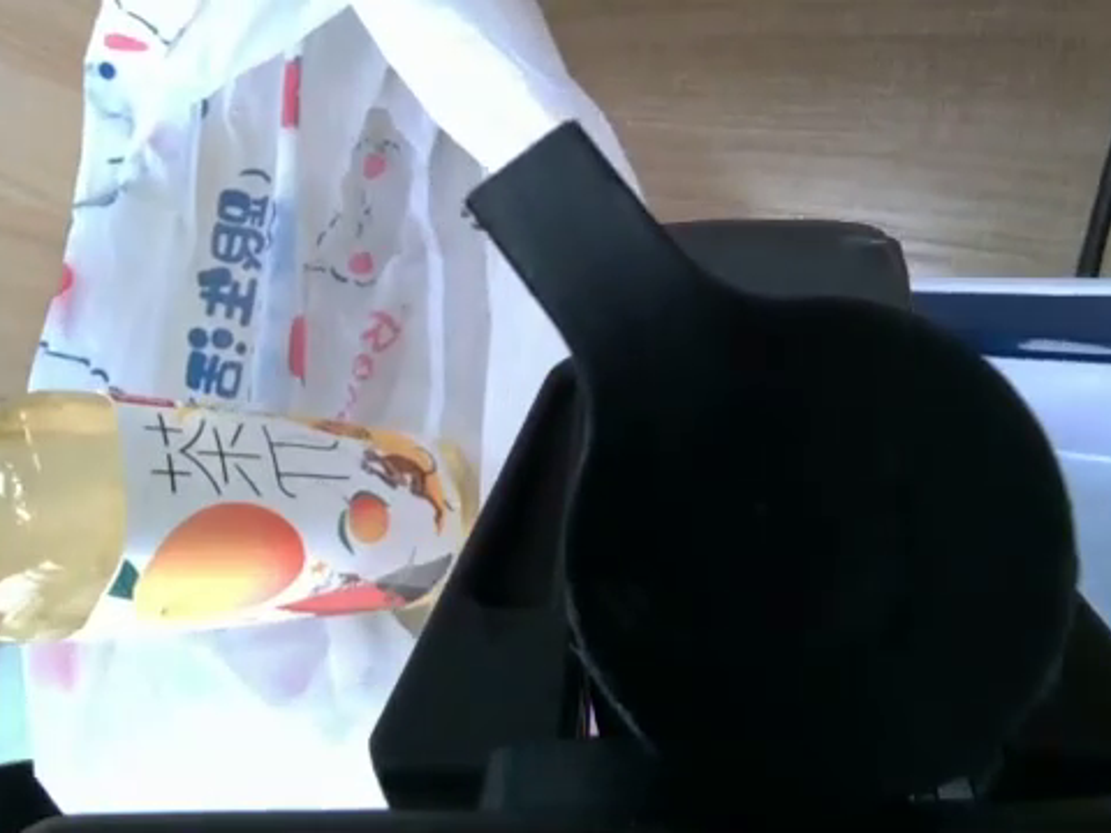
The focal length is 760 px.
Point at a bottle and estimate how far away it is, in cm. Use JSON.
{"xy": [128, 517], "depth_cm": 19.3}
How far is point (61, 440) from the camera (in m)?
0.194
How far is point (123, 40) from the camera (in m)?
0.278
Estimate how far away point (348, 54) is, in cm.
31.5
